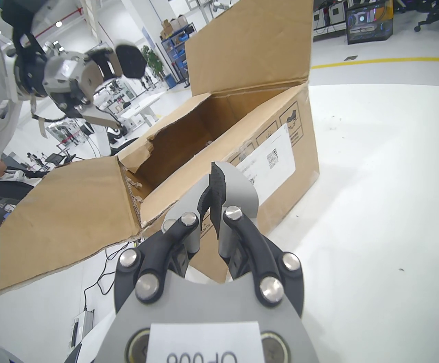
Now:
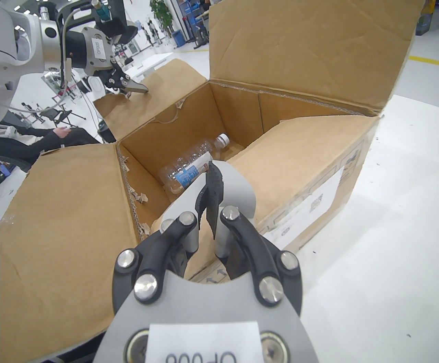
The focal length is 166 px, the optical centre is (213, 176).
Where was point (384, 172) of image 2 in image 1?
[348, 144]
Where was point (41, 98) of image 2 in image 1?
[46, 146]
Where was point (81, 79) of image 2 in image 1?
[83, 123]
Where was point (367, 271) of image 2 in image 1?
[346, 222]
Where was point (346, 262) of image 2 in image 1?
[325, 219]
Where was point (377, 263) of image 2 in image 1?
[353, 214]
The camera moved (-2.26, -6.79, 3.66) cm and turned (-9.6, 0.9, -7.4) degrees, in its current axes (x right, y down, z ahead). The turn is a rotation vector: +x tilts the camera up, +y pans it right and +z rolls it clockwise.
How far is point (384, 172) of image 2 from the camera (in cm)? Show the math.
Match in image 1: (348, 144)
Lens distortion: too large to triangulate
Depth by eye ≈ 24.0 cm
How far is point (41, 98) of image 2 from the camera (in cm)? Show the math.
Match in image 1: (46, 146)
Lens distortion: too large to triangulate
Depth by eye ≈ 482.1 cm
